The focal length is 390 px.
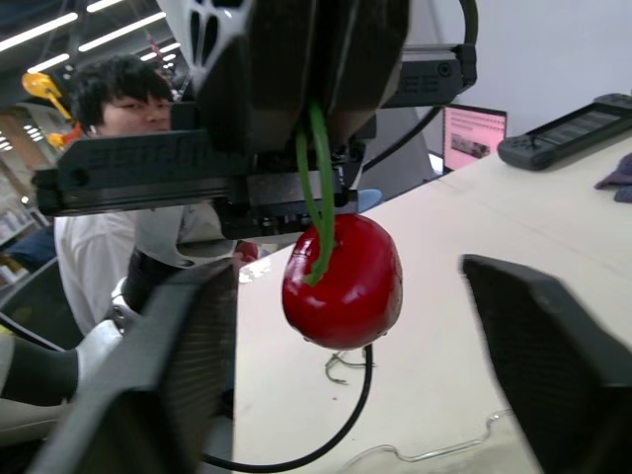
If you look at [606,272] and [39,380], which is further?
[606,272]

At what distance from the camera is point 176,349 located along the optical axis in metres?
0.06

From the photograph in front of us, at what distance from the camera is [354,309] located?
8.2 centimetres

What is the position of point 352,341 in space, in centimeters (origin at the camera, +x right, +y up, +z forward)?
(0.8, -2.3, 8.7)

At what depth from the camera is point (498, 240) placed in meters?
0.47

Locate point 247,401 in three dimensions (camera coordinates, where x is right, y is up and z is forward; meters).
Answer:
(-0.073, -0.172, 0.408)

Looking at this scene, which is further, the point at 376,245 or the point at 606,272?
the point at 606,272

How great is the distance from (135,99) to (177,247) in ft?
2.43

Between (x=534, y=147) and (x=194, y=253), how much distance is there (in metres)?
0.54

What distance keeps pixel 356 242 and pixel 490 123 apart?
92.9 cm

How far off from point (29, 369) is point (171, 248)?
130 mm

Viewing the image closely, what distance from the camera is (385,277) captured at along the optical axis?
0.09 m

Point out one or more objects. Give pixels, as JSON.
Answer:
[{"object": "green stem", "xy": [327, 201]}]

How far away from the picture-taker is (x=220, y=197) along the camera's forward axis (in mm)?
106

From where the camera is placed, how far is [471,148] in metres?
0.98

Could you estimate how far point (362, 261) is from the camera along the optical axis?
0.09 metres

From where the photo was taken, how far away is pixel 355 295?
82 mm
